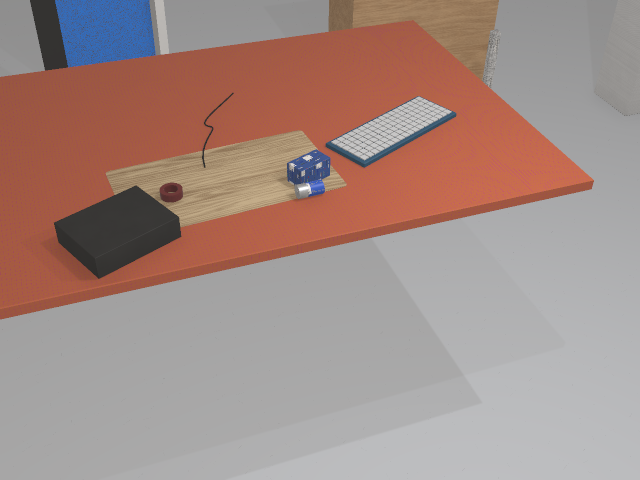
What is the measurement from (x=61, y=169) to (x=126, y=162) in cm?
15.0

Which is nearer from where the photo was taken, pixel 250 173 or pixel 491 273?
pixel 250 173

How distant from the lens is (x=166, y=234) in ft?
5.33

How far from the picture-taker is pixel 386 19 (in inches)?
143.91

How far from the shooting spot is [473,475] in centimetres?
231.1

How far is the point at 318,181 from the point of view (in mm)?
1774

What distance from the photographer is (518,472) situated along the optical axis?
232.2 centimetres

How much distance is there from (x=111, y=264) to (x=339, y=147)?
0.65 metres

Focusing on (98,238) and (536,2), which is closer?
(98,238)

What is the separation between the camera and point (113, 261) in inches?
61.26

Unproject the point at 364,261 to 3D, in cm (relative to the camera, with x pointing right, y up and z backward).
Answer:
(17.3, -8.4, -306.7)

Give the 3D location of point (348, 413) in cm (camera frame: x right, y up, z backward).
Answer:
(9.0, -54.6, -248.2)

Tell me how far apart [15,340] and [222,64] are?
47.77 inches

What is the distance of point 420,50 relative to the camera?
2.40 meters

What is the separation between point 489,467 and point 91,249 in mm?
1400

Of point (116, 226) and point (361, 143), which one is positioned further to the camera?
point (361, 143)

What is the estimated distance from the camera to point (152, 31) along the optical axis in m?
4.13
